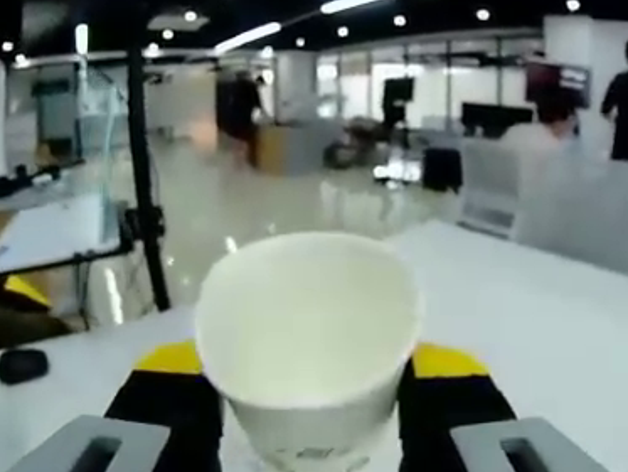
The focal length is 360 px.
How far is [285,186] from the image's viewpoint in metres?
4.801

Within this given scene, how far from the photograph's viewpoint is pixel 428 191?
448.7 cm

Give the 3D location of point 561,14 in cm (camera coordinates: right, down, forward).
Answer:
(334.6, -277.0, 318.3)

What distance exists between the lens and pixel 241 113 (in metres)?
5.374

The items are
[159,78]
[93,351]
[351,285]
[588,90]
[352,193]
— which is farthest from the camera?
[159,78]

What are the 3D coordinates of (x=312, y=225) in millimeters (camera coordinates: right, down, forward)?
(-15, -106, 3502)

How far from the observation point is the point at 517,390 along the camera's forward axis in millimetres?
399

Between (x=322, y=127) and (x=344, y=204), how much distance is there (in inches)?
73.71

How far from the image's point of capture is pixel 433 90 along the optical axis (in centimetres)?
512.7

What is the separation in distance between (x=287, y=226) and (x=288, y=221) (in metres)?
0.157

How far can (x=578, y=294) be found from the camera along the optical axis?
1.951 ft

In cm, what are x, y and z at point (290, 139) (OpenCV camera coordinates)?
(-34.5, -141.5, 508.9)

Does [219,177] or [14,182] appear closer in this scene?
[14,182]

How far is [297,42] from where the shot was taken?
207.28 inches

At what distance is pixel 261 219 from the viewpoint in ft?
11.873

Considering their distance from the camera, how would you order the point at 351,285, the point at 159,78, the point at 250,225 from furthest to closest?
1. the point at 159,78
2. the point at 250,225
3. the point at 351,285

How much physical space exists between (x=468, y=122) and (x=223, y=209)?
355.9 cm

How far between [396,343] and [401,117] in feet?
16.205

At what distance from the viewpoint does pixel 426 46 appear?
4944mm

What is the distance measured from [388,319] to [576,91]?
2979 mm

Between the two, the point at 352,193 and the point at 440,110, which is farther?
the point at 440,110

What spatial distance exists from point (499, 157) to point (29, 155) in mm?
6835

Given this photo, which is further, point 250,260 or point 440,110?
point 440,110
